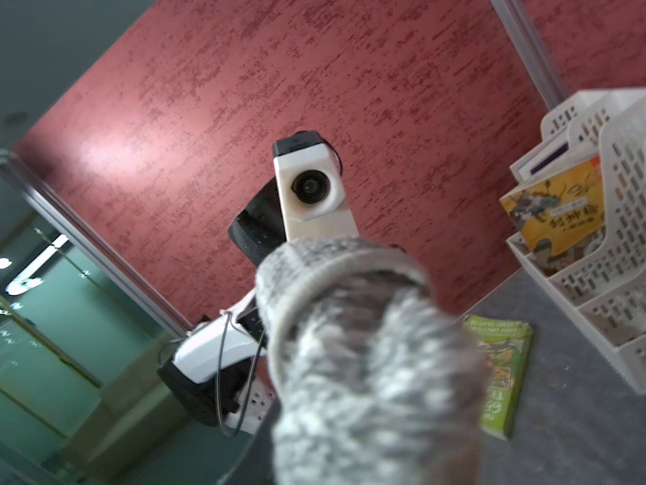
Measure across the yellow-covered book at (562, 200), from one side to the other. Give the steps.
Real span ≈ 14.1 cm
Edge pixels: (545, 173), (585, 237)
Span in the image = √((585 - 545)² + (237 - 173)²) = 75 px
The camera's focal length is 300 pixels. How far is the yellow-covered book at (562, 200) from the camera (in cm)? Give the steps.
Distance = focal length × real span / span in the image = 300 × 14.1 / 75 = 56.4 cm
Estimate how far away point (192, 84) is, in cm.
63.4
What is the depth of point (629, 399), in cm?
41.9
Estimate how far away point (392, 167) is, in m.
0.703
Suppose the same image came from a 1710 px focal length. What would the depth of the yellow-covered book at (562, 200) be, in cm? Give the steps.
Distance = focal length × real span / span in the image = 1710 × 14.1 / 75 = 321.5 cm
